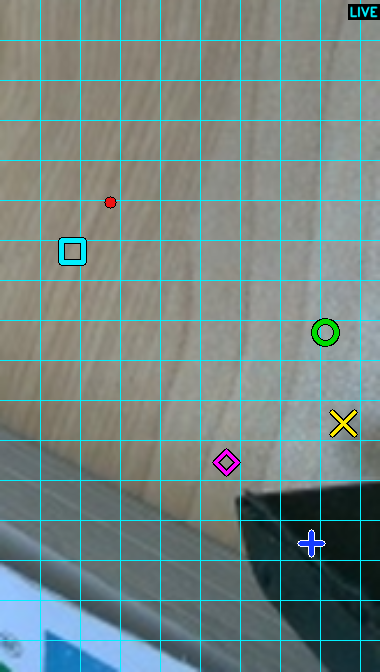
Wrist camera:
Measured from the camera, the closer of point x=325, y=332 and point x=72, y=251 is point x=325, y=332.
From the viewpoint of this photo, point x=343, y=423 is 10.7 cm away.
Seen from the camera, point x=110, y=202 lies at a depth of 12.3 cm.
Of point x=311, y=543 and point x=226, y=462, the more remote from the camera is point x=226, y=462.
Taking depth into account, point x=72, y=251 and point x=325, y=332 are 4.7 cm apart.
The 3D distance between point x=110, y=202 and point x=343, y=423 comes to 5.1 cm.
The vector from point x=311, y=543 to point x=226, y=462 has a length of 4.2 cm.
